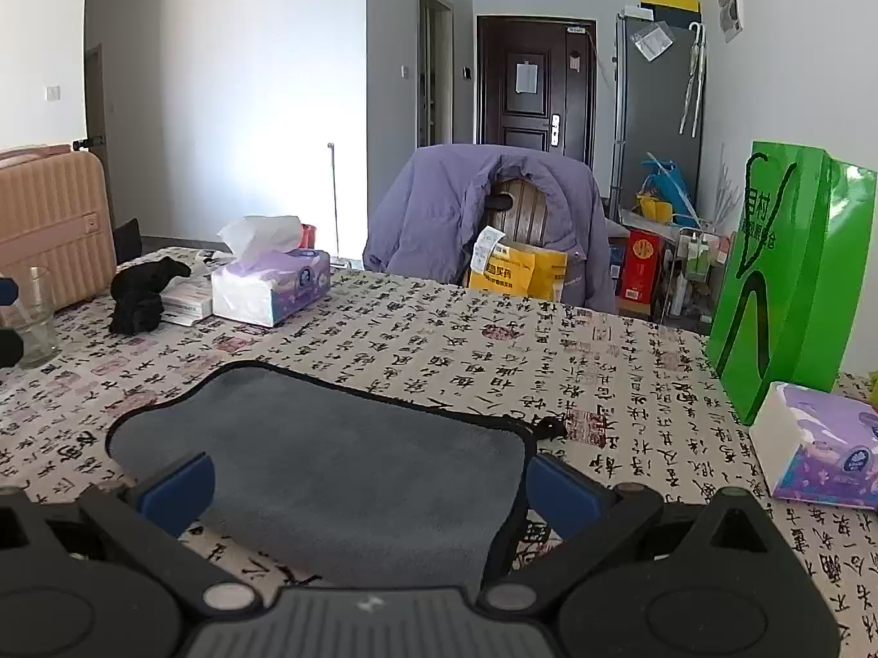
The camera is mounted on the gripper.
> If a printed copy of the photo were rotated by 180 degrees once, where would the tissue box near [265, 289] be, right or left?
Right.
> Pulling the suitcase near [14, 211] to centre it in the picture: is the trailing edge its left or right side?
Left.
